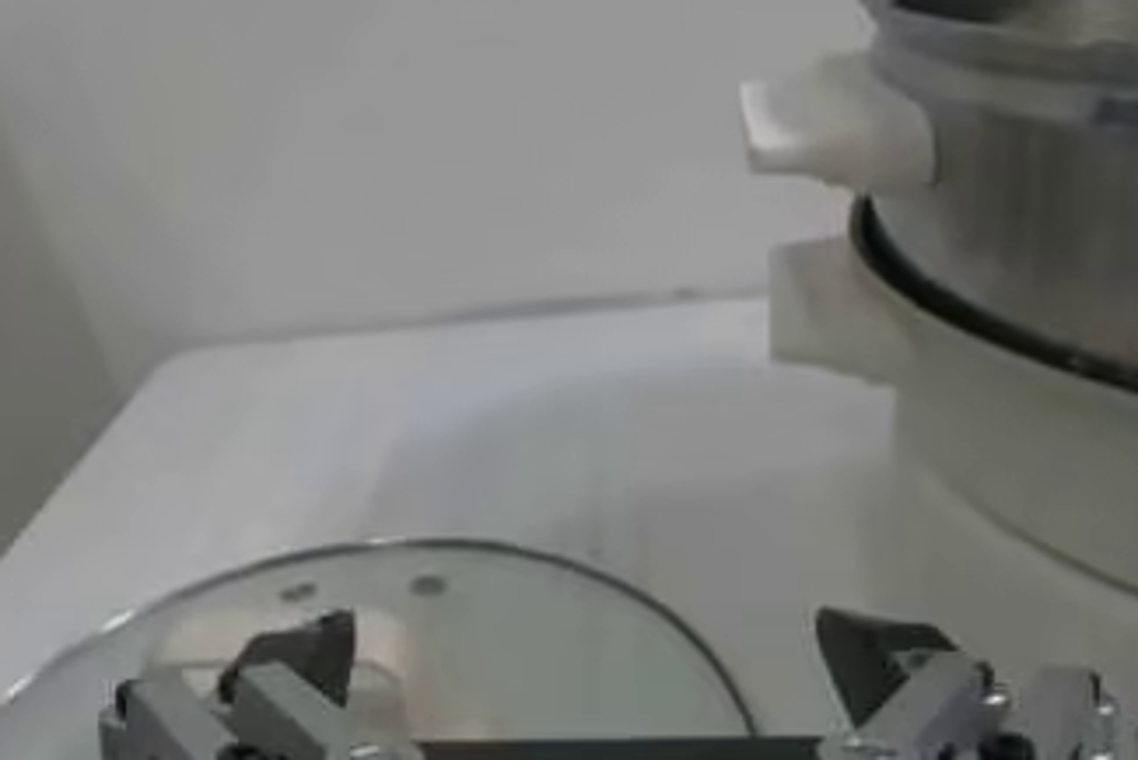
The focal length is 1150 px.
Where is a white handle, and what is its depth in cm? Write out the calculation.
Pixel: (835, 127)
Edges: (744, 122), (926, 122)
Span in the image = 926 − 744 = 182 px
True span ≈ 5.0 cm
Depth = focal length × true span / span in the image = 1150 × 5.0 / 182 = 31.6 cm
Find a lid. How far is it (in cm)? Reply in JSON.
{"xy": [512, 646], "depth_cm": 41.5}
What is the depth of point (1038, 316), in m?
0.263
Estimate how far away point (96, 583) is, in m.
0.495
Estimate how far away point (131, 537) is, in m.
0.525
